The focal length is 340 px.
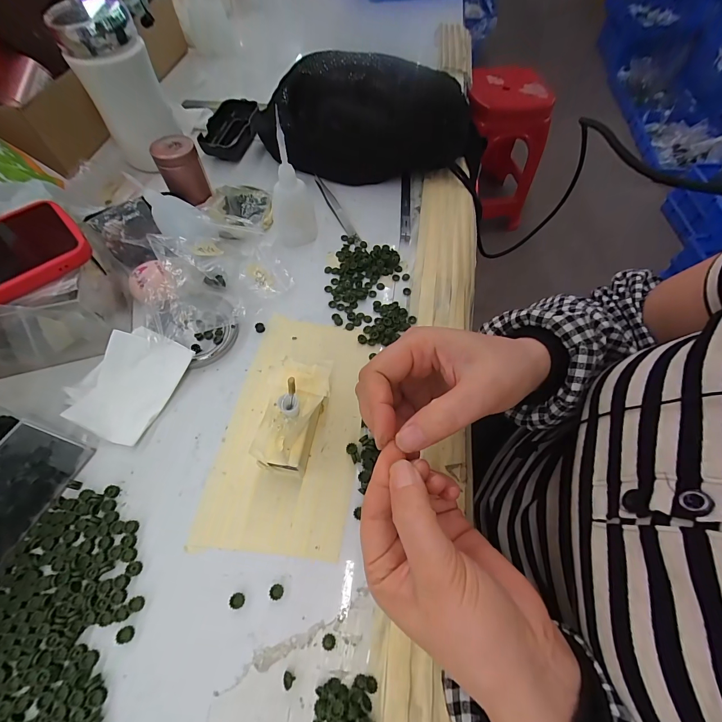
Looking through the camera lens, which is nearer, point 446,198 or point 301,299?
point 301,299

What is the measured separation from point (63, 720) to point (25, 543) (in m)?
0.108

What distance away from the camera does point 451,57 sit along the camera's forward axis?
56.7 centimetres

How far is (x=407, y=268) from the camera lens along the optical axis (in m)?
0.365

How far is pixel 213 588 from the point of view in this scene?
0.744ft

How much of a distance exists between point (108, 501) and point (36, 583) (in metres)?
0.057

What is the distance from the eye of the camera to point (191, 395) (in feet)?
0.950

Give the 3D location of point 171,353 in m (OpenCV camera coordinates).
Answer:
(-0.163, -0.007, 0.293)

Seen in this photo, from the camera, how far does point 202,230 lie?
1.126 ft

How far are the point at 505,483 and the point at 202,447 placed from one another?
0.278m

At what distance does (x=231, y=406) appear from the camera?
28.7 cm

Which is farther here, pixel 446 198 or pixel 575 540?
pixel 446 198

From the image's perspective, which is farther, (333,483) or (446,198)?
(446,198)

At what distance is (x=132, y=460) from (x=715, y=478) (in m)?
0.359

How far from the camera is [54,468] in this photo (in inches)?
10.06

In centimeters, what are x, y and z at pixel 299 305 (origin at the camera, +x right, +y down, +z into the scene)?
(-6.0, -5.4, 33.3)

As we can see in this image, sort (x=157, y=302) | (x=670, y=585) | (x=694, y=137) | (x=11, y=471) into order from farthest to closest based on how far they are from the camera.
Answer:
(x=694, y=137)
(x=157, y=302)
(x=11, y=471)
(x=670, y=585)

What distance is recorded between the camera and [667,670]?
0.144 meters

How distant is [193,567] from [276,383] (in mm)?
137

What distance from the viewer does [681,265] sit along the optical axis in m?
1.091

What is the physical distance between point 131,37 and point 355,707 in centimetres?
59.6

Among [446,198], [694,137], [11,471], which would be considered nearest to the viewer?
[11,471]

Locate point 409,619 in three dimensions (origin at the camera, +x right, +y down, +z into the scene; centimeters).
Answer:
(2.4, 12.7, 16.7)
